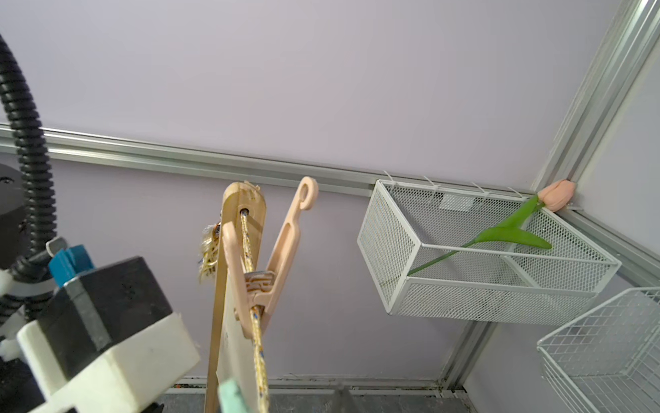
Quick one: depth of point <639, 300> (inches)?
about 17.5 in

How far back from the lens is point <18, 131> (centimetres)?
about 9.4 cm

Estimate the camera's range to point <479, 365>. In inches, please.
about 27.3 in

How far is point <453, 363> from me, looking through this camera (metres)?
about 0.704 m

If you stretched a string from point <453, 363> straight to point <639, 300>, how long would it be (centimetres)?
about 34.0 cm

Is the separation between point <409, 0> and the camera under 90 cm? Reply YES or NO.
YES

